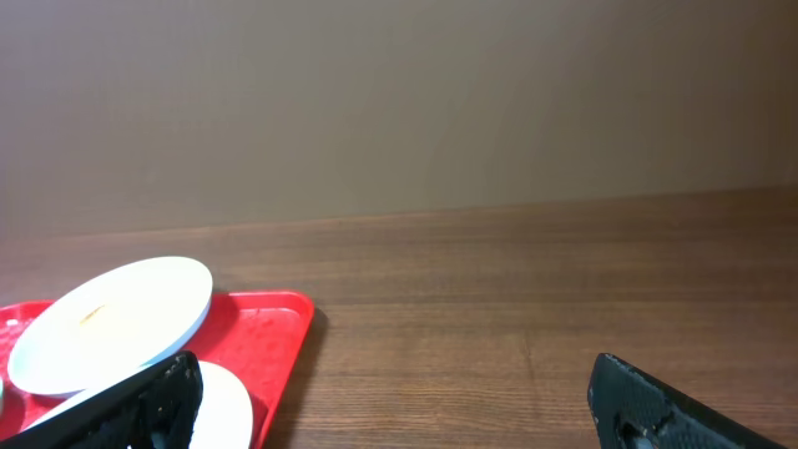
how far till the fingertips are even with the plate located at (122, 322)
Report lengths in mm. A rough figure will do. Answer: Counting only the direction the gripper points, the plate located at (122, 322) is ahead of the jaw tips by 270 mm.
Please report the distance between the fingertips and the red tray located at (247, 338). Report lengths in mm. A rough figure will do. Answer: The separation between the fingertips and the red tray located at (247, 338) measures 337 mm.
I'm aiming for the plate located at (122, 322): left or right from here? Answer: Measured against the claw, the plate located at (122, 322) lies left.
